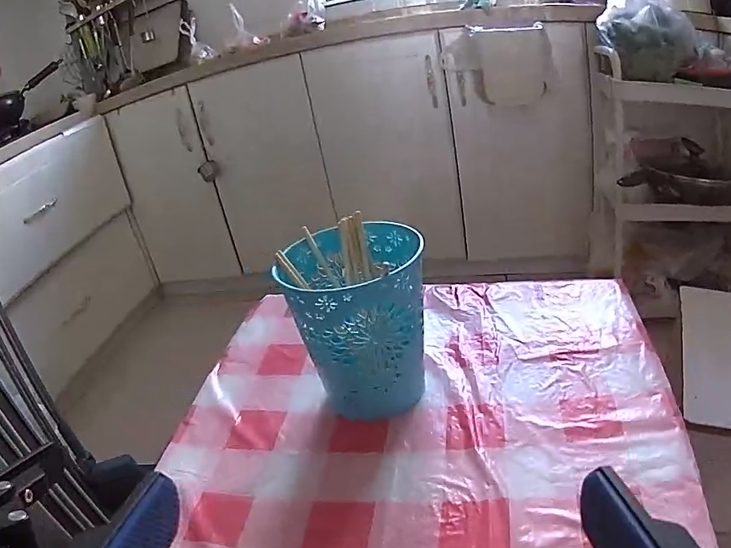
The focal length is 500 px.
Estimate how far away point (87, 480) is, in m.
0.767
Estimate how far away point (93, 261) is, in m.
1.381
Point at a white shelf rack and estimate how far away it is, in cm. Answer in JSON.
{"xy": [620, 95], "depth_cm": 85.1}
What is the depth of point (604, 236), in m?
1.139
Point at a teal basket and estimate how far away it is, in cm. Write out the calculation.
Pixel: (365, 331)
Endpoints: (296, 321), (423, 320)
Apparent span = √((423 − 296)² + (321 − 320)²) = 127 px
Physical span ≈ 11.2 cm
Depth = focal length × physical span / apparent span = 500 × 11.2 / 127 = 44.1 cm
